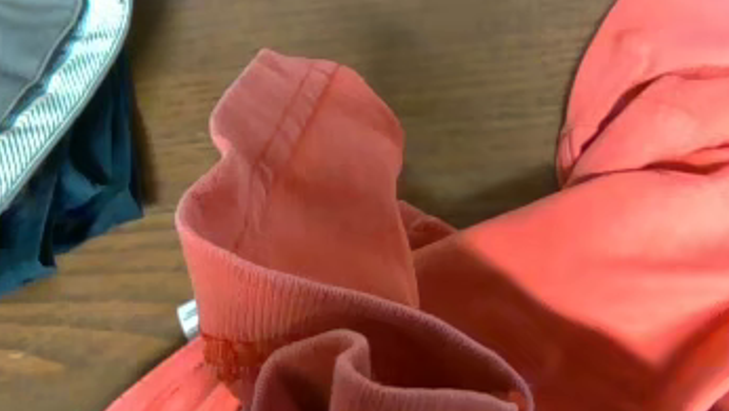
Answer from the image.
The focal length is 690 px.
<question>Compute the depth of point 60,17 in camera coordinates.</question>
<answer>Point 60,17 is at a depth of 28.3 centimeters.</answer>
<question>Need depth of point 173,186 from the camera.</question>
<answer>Measured from the camera, point 173,186 is 33.2 centimeters away.</answer>
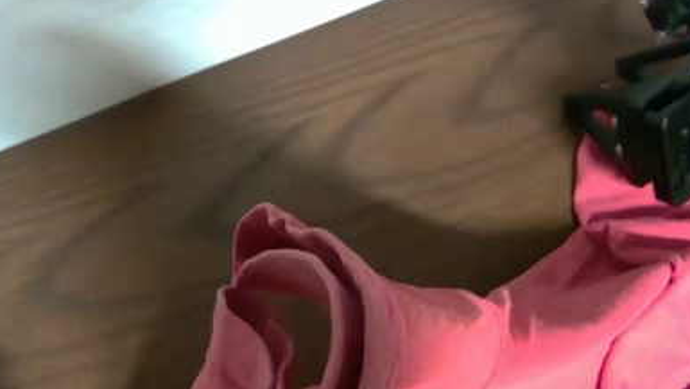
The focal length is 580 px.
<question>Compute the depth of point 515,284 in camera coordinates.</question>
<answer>Point 515,284 is at a depth of 37.0 centimeters.</answer>
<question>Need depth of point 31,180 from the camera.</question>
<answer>Measured from the camera, point 31,180 is 36.2 centimeters away.</answer>
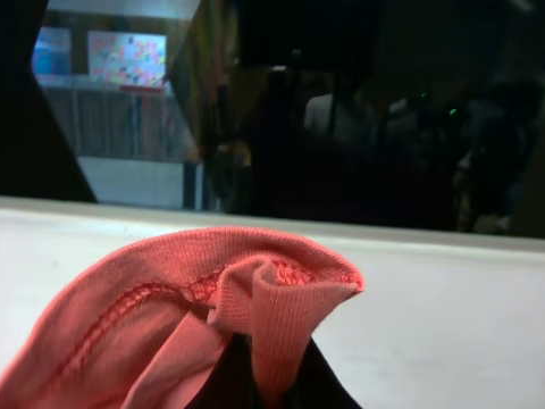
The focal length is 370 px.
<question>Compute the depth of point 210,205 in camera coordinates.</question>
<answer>Point 210,205 is at a depth of 61.1 centimeters.</answer>
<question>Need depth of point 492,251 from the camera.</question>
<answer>Measured from the camera, point 492,251 is 59.8 centimeters away.</answer>
